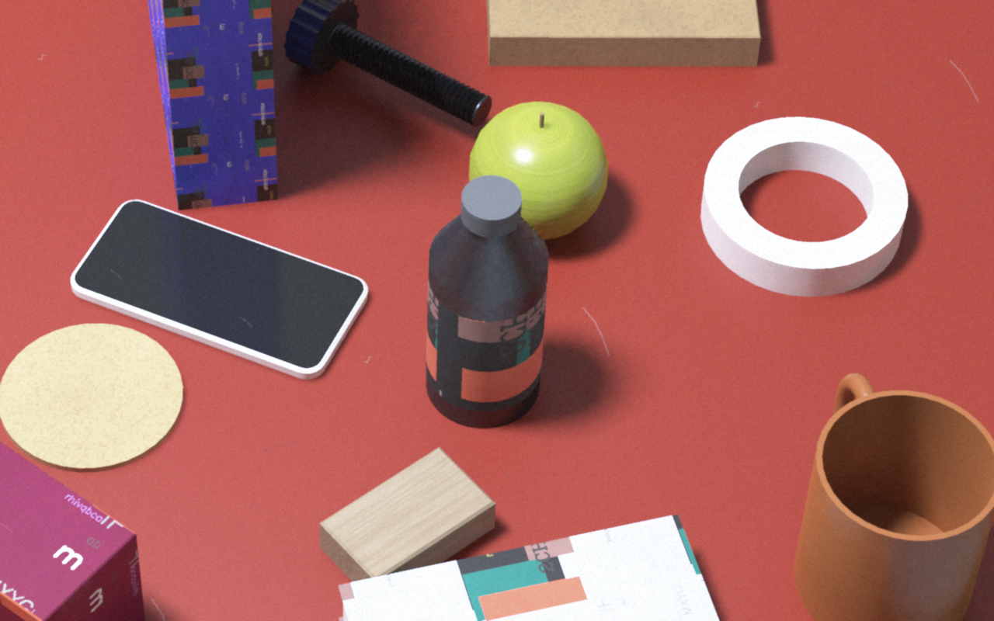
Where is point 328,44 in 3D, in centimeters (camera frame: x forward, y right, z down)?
(169.5, -9.7, -15.3)

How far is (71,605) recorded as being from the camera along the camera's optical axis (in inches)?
54.85

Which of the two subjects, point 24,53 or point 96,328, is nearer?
point 96,328

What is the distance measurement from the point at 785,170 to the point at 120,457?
0.420m

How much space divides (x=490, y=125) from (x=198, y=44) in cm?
17.1

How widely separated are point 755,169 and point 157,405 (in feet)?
1.208

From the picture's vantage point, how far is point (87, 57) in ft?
5.637

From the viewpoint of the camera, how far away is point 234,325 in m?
1.583

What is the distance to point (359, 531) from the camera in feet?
4.855

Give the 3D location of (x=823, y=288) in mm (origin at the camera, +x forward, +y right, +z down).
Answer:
(1615, 179, -12)

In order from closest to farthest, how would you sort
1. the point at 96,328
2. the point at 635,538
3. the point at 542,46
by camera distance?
the point at 635,538 < the point at 96,328 < the point at 542,46

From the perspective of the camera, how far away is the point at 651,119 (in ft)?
5.584

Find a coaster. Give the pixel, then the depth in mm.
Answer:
(91, 397), 1553 mm

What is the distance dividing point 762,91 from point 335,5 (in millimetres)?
254

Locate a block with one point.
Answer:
[408,521]

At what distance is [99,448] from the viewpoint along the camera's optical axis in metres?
1.532

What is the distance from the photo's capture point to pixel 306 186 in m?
1.659

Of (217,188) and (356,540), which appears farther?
(217,188)

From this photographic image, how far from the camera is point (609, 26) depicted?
1714 mm
